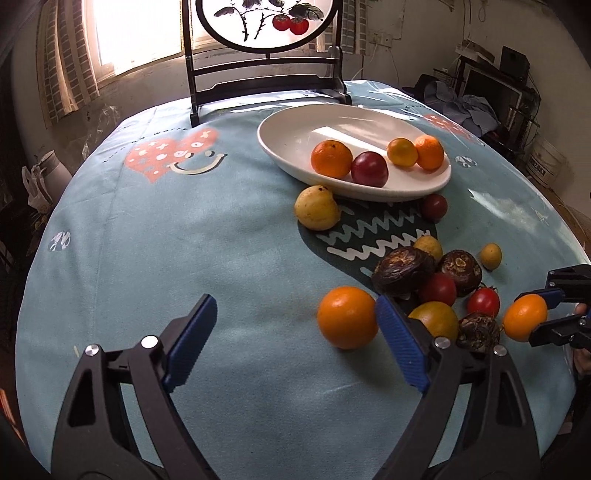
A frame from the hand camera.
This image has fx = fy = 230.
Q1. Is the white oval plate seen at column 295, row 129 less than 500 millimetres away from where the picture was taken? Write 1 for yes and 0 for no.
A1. 1

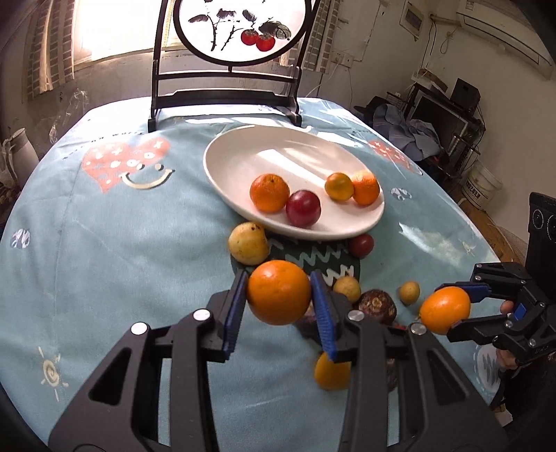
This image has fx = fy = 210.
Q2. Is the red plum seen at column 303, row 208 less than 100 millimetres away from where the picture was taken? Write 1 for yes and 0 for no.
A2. 0

